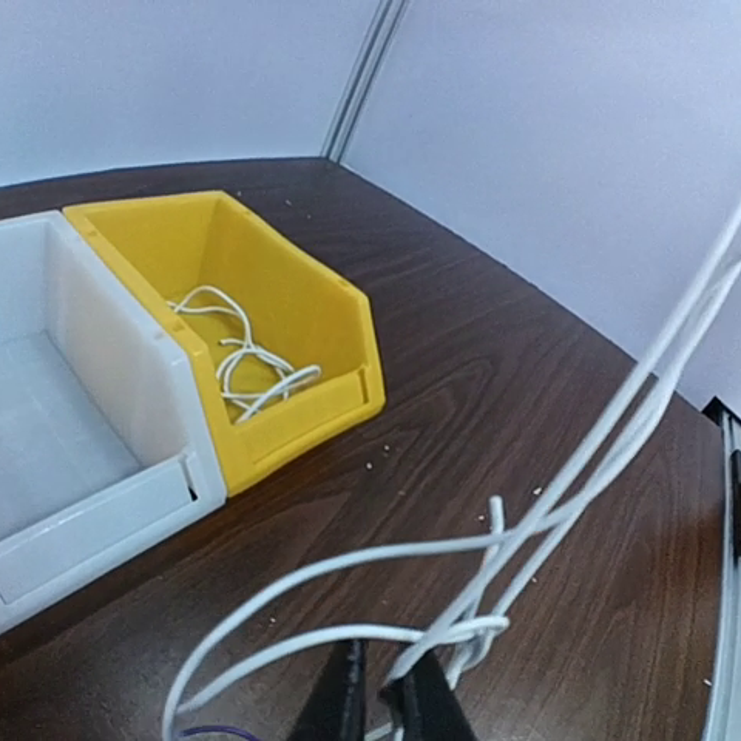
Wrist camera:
How far does the yellow plastic bin at pixel (169, 246) sit from the gripper fingertips? Use a full sentence.
The Euclidean distance from the gripper fingertips to the yellow plastic bin at pixel (169, 246) is 11.7 inches.
Gripper needs to go left or right to reach the white plastic bin at pixel (42, 405)? Use a full sentence.
Relative to the gripper, the white plastic bin at pixel (42, 405) is on the left.
How far off is the white plastic bin at pixel (42, 405) from whoever took this picture? Use a full sentence.
From where the picture was taken, the white plastic bin at pixel (42, 405) is about 9.3 inches away.
